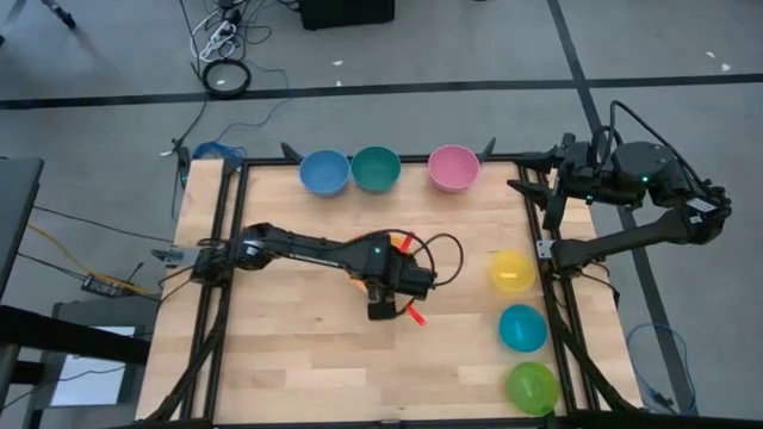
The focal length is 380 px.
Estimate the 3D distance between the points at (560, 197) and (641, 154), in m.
0.125
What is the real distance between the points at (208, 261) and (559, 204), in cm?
75.3
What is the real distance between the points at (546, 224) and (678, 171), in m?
0.215
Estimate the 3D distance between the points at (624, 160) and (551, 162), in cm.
14.4
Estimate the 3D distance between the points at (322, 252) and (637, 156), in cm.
50.8
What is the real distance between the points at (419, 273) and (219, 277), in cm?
50.3
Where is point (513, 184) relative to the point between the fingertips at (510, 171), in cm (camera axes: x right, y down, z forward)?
-0.2, 2.6, -1.9
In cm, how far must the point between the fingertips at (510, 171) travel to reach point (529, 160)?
3.9
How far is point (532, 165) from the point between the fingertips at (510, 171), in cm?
4.3
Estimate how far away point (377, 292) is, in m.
0.830
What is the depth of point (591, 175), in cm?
58.0
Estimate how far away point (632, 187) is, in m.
0.575
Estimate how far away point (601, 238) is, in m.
0.880
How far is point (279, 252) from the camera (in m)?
0.659
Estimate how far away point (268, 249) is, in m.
0.659
